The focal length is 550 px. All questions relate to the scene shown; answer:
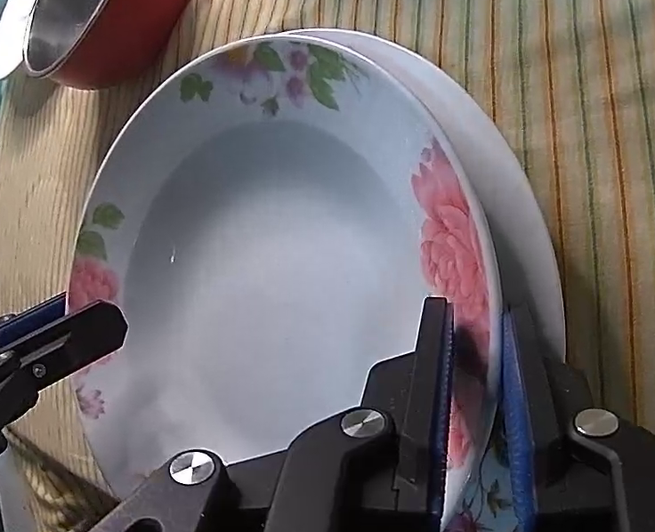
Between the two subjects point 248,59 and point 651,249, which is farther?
point 248,59

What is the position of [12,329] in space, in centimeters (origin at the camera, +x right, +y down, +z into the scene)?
(-13.3, 3.1, 20.0)

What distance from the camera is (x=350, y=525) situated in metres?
0.069

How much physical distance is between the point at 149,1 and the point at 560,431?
255 mm

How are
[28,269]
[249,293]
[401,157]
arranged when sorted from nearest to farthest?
[401,157], [249,293], [28,269]

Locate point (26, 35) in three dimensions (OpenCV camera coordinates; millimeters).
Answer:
(-189, -123, 271)

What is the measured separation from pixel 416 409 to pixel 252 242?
124 mm

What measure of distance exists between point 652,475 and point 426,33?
16.1 centimetres

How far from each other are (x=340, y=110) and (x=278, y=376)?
0.091 meters

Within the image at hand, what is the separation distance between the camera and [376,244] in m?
0.161

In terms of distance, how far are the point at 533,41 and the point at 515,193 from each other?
0.211 feet

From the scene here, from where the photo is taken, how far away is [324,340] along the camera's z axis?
0.176m

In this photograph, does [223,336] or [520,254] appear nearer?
[520,254]

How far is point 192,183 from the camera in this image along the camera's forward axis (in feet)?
0.682

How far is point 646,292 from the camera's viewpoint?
130 mm

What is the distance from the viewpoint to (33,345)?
0.574 ft

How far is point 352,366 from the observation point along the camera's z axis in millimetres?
168

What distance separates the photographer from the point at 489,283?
0.374ft

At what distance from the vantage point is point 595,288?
0.454ft

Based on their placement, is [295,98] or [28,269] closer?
[295,98]

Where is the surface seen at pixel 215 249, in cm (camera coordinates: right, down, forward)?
(-4.3, -0.5, 20.8)

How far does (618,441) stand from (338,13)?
0.186 m

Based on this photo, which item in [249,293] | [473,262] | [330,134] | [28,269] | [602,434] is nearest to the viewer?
[602,434]
